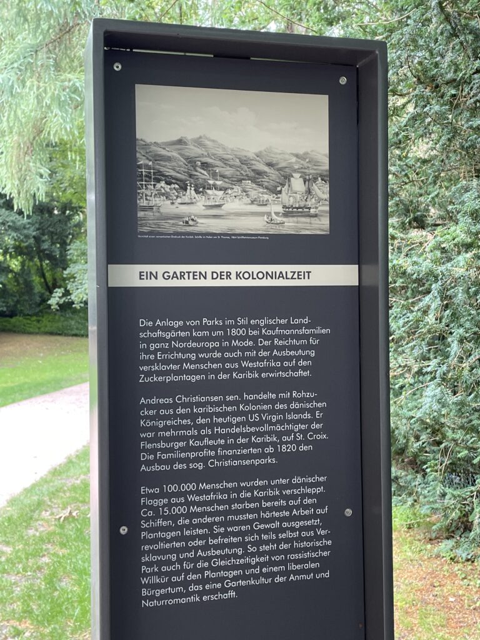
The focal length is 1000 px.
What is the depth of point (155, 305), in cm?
155.6
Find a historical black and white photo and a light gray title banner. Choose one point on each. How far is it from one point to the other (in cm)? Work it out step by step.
Historical black and white photo: at (232, 161), depth ≈ 158.9 cm
Light gray title banner: at (233, 275), depth ≈ 159.3 cm
Difference across the image ≈ 18.2 cm
Depth difference = 159.3 - 158.9 = 0.4 cm
Total distance = √(difference across the image² + depth difference²) = √(18.2² + 0.4²) = 18.2 cm
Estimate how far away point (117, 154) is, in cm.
153.2
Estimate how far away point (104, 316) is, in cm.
149.3
